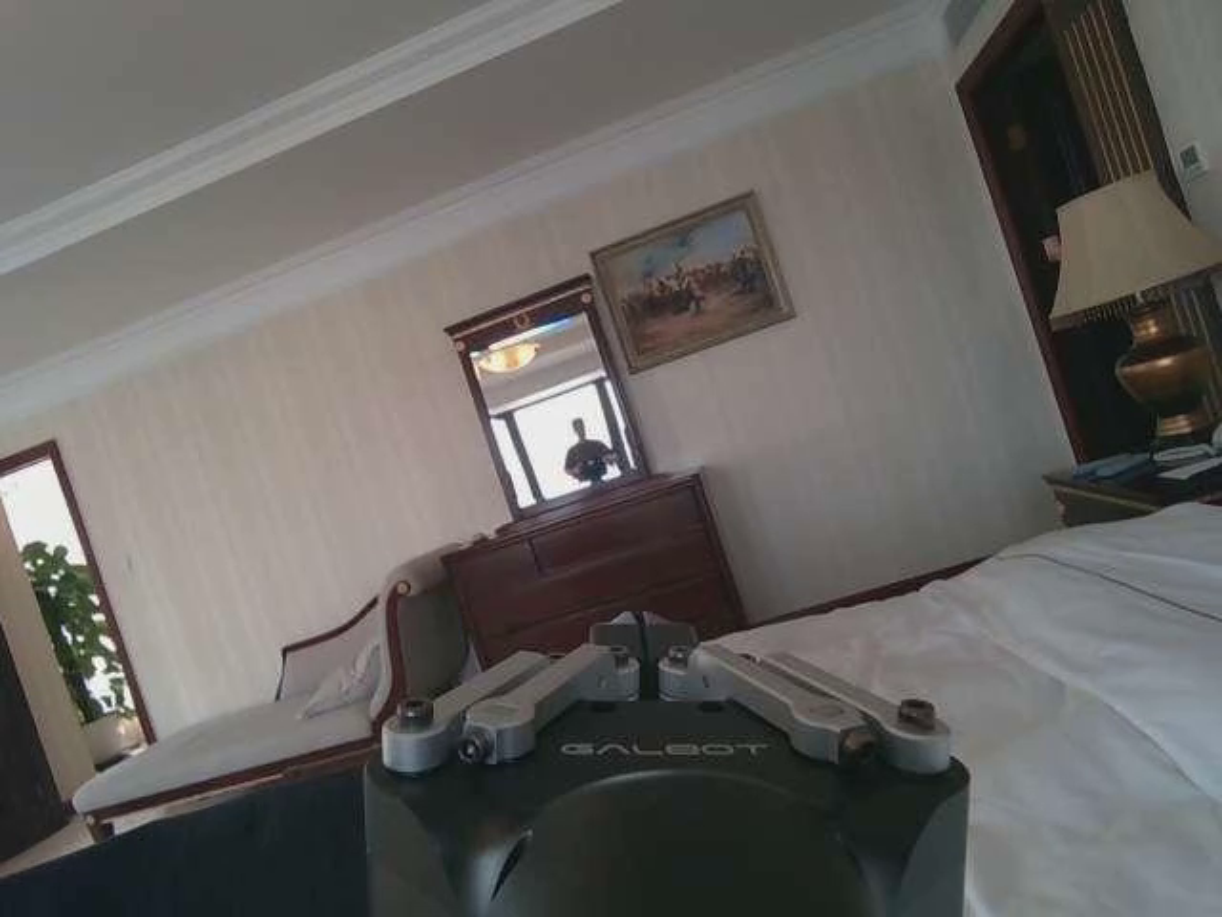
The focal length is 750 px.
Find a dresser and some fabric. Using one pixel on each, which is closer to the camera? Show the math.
Dresser: at (638, 545), depth ≈ 308.4 cm
Fabric: at (1066, 658), depth ≈ 95.4 cm
Depths: 95.4 < 308.4
Answer: fabric
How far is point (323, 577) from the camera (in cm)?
382.8
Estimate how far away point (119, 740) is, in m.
5.063
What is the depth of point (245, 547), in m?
3.884
